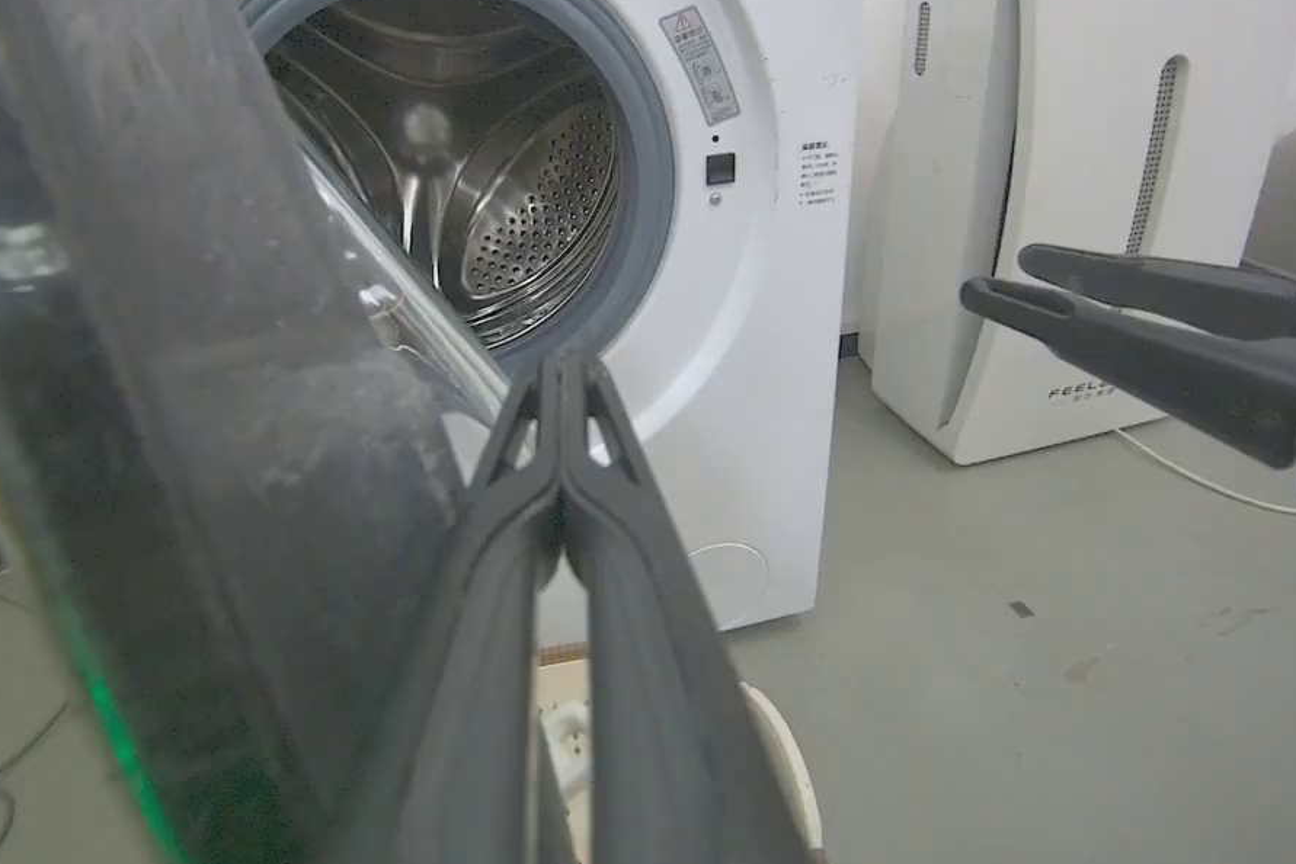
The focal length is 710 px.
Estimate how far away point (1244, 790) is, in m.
0.523
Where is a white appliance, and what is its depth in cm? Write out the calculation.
Pixel: (1109, 118)
Edge pixels: (888, 119), (1264, 169)
Size in the image = sqrt((1264 - 888)^2 + (169 - 119)^2) = 379 px
Actual size ≈ 41.7 cm
Depth = focal length * actual size / size in the image = 710 * 41.7 / 379 = 78.1 cm
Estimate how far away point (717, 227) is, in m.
0.535
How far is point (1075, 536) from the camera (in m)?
0.791
